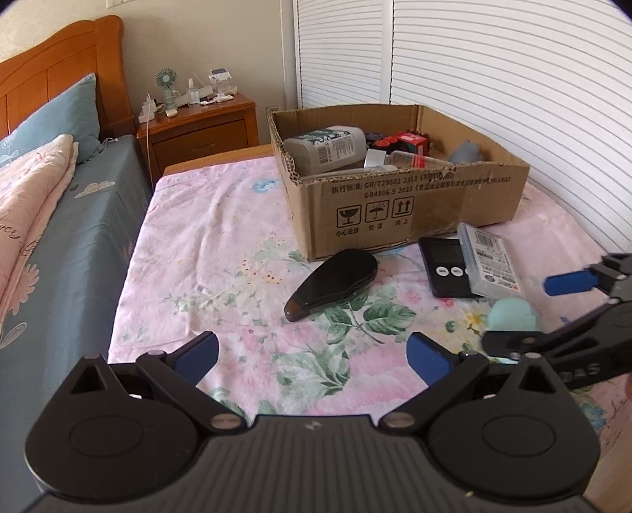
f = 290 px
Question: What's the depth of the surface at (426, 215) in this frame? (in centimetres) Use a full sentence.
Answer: From the viewpoint of this photo, the surface at (426, 215) is 24.3 cm away.

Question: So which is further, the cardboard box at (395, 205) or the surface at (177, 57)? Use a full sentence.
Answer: Ranking the cardboard box at (395, 205) and the surface at (177, 57) by depth, the farther comes out as the surface at (177, 57).

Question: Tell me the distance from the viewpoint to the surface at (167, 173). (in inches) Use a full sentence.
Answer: Relative to the camera, the surface at (167, 173) sits at a depth of 16.2 in.

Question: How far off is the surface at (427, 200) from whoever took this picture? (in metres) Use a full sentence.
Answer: The estimated depth of the surface at (427, 200) from the camera is 0.231 m.

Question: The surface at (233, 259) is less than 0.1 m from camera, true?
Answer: no

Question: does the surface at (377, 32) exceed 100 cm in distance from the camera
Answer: no

